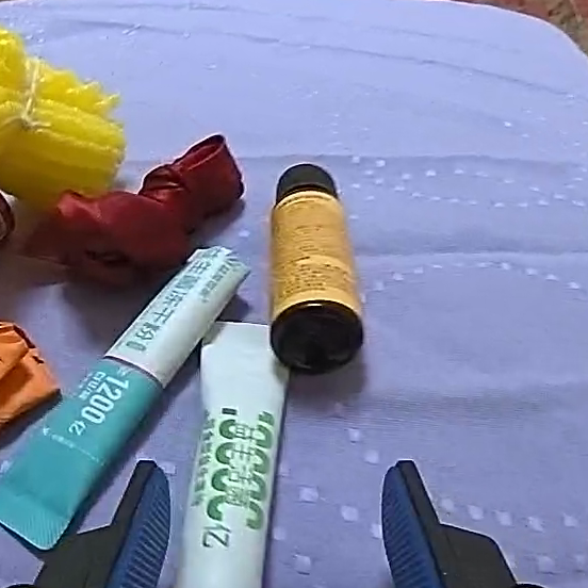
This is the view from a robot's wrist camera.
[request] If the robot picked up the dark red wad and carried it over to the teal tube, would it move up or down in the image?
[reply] down
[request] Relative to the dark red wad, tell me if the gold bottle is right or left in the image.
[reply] right
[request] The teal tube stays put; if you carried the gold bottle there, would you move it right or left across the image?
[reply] left
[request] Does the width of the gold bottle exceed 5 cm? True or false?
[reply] false
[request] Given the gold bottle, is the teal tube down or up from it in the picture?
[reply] down
